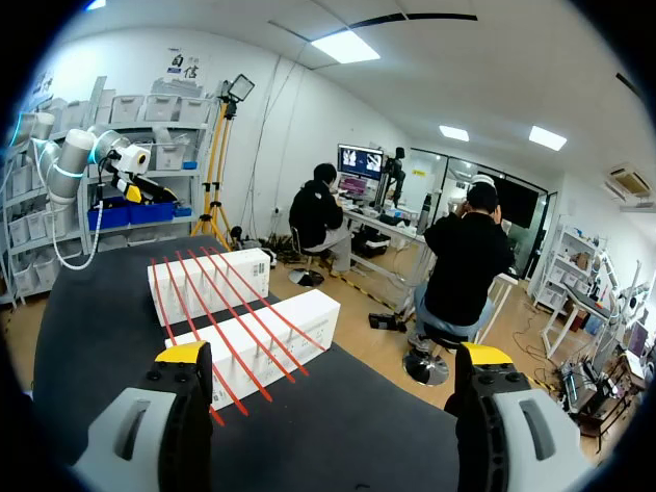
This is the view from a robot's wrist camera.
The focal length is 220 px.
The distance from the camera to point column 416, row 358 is 134.9 cm.
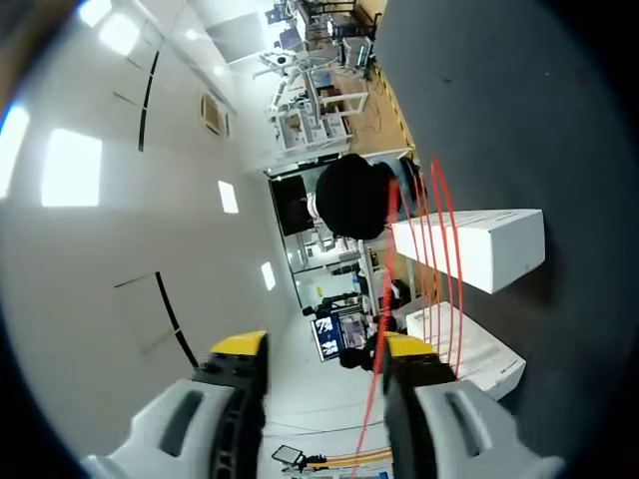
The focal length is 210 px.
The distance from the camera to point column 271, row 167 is 472.6 cm.
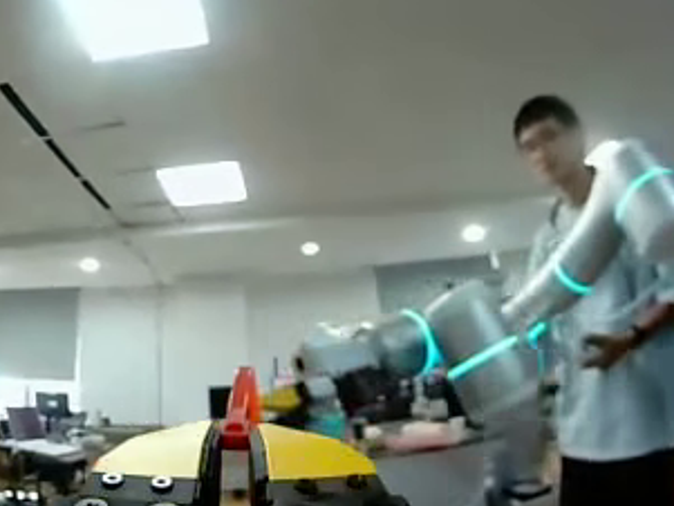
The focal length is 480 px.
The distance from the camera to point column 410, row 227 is 473.7 cm.
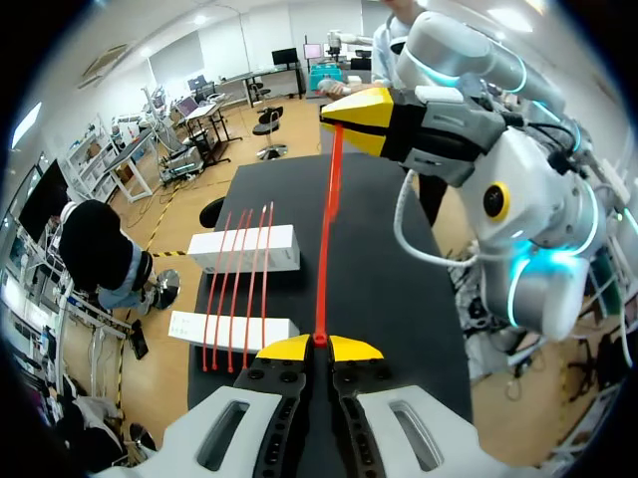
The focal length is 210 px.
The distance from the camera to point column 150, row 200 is 213.2 cm.
